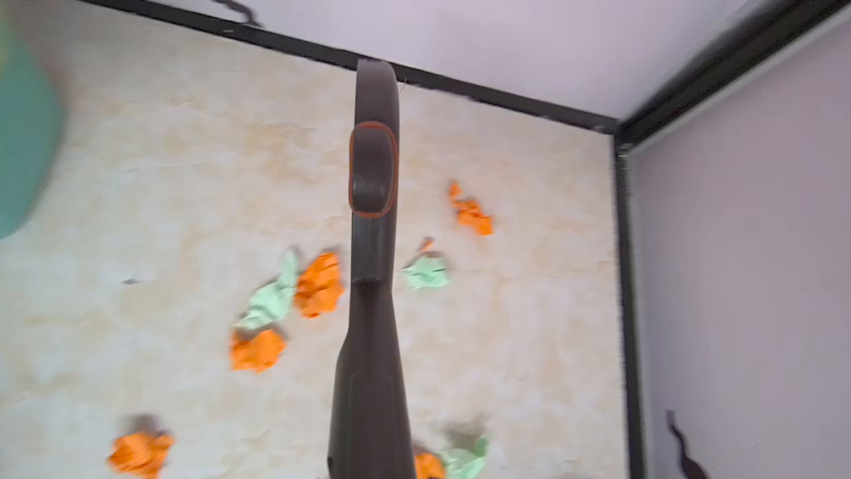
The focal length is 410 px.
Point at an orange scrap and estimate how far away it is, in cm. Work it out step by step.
Location: (139, 450)
Edges: (115, 441), (164, 462)
Span in pixels = sqrt((164 - 115)^2 + (462 - 441)^2) = 53 px
True span: about 4.7 cm
Depth = focal length * true span / span in pixels = 410 * 4.7 / 53 = 36.4 cm
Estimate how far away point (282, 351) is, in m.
0.423
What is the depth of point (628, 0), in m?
0.464
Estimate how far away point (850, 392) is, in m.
0.349
